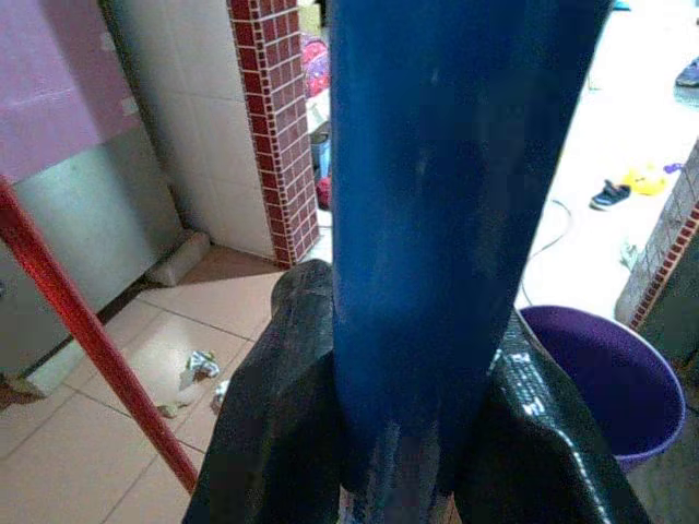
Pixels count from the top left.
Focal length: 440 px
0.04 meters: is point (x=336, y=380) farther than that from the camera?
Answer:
yes
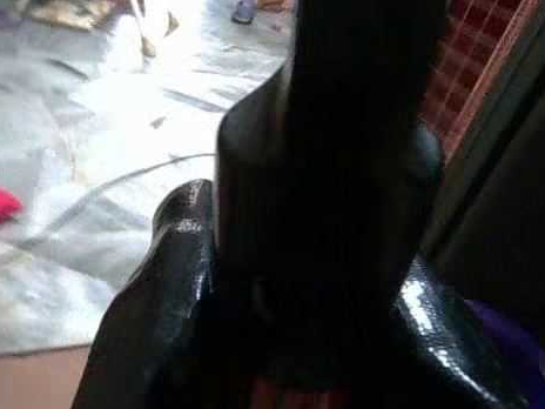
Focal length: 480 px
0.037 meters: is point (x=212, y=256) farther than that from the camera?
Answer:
yes
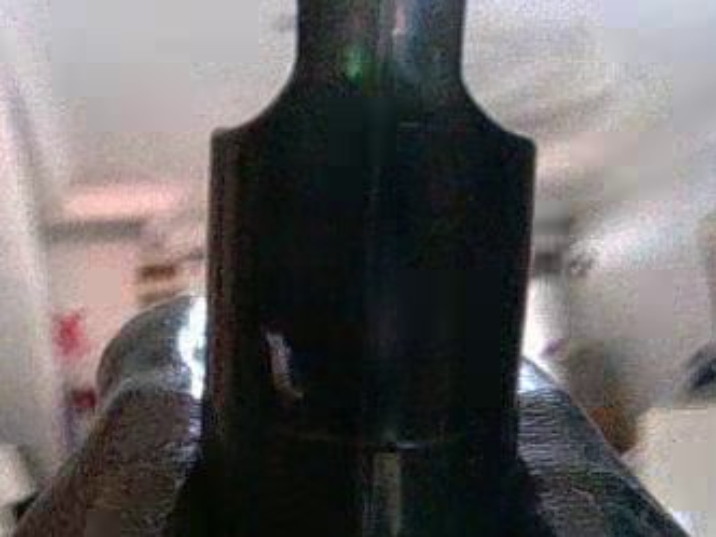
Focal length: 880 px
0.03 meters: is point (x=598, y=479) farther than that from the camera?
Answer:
yes
